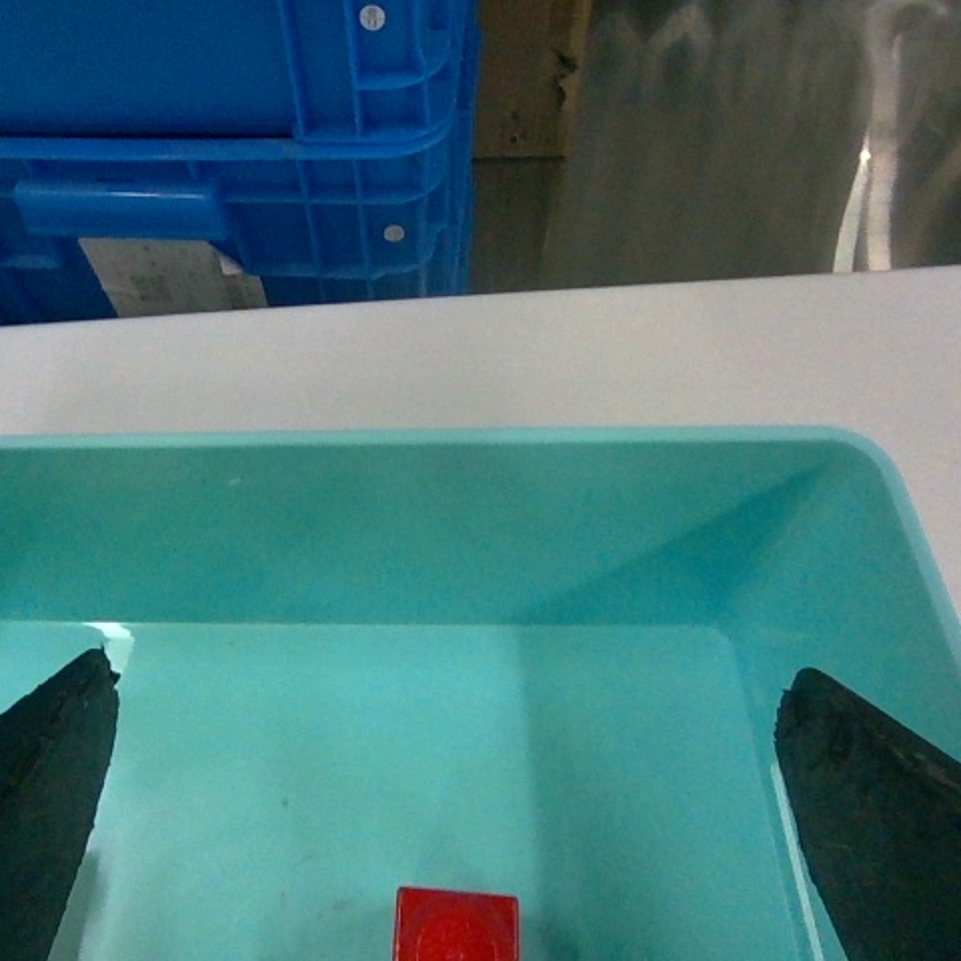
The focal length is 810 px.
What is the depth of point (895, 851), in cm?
7.9
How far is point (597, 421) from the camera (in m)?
0.327
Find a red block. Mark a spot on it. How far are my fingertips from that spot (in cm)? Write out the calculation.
Where the fingertips would meet: at (442, 683), depth ~ 10.1 cm
Red block: at (457, 925), depth ~ 18.0 cm
Forward = object depth - fingertip depth = 18.0 - 10.1 = 7.9 cm
Right of the fingertips ~ 1.1 cm
Down from the fingertips ~ 7.2 cm
Total distance = sqrt(forward**2 + right**2 + down**2) = sqrt(7.9**2 + 1.1**2 + 7.2**2) = 10.7 cm
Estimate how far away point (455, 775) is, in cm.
24.8
